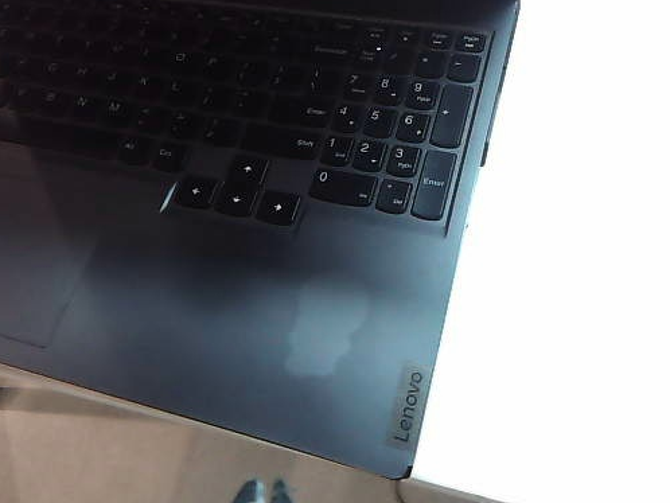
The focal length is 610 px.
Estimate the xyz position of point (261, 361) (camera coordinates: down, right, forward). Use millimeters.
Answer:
(44, -30, 247)

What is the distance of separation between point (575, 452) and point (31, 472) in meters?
1.053

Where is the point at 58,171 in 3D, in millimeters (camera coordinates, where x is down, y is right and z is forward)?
(-40, -138, 302)

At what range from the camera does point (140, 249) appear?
0.277 metres

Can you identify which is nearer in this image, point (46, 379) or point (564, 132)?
point (46, 379)

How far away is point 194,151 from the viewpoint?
296mm

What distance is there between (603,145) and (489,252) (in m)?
0.077

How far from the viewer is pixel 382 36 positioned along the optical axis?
0.310m

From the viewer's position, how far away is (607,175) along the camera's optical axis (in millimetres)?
281

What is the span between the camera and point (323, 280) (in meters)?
0.258

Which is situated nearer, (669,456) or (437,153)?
(669,456)

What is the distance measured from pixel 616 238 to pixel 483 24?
4.81 inches

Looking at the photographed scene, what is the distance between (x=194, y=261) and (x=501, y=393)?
0.460ft

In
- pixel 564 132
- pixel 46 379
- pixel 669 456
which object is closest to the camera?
pixel 669 456

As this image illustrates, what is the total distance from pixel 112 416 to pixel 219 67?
35.28 inches

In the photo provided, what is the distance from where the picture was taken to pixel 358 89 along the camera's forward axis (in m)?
0.299

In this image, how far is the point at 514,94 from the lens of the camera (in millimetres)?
307

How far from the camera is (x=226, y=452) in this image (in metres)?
1.001

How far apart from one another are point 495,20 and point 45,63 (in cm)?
24.2

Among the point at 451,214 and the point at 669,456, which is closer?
the point at 669,456

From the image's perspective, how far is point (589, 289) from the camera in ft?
0.848

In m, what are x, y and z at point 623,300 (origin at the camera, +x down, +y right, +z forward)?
(0.020, 0.118, 0.255)

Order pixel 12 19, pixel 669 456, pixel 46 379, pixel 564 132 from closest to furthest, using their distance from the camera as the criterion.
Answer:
1. pixel 669 456
2. pixel 46 379
3. pixel 564 132
4. pixel 12 19
